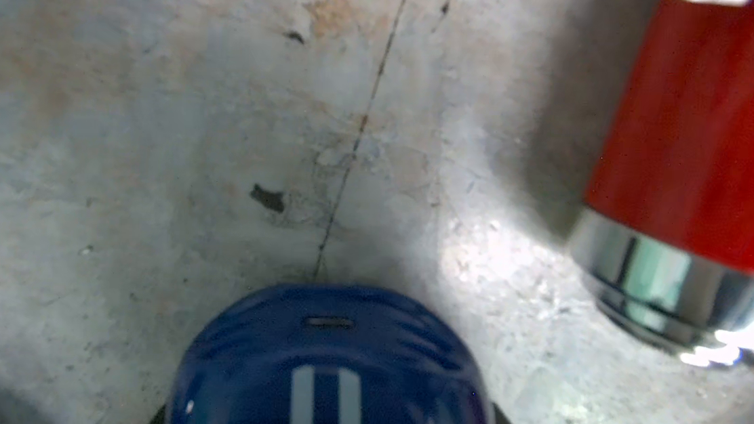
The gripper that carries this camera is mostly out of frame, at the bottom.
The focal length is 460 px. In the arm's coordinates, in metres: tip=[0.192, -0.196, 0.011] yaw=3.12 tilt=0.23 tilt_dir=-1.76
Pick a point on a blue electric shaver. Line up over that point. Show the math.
Blue electric shaver: pixel (323, 365)
Spot straight below the gripper: (328, 402)
Error right in the image ≈ -0.002 m
Error up in the image ≈ 0.029 m
Image right, in the arm's axes = (cos(yaw), sin(yaw)) = (cos(3.12), sin(3.12)) = (-1.000, 0.022)
Image up, in the arm's axes = (-sin(yaw), cos(yaw)) = (-0.022, -1.000)
Move = error right · image right + error up · image up = -0.002 · (-1.000, 0.022) + 0.029 · (-0.022, -1.000) = (0.001, -0.029) m
Target = tip + move = (0.192, -0.196) + (0.001, -0.029) = (0.193, -0.225) m
Distance to move = √(0.001² + (-0.029)²) = 0.029 m
Lined up before the move (within 0.02 m)? 0.029 ≥ 0.02, so no
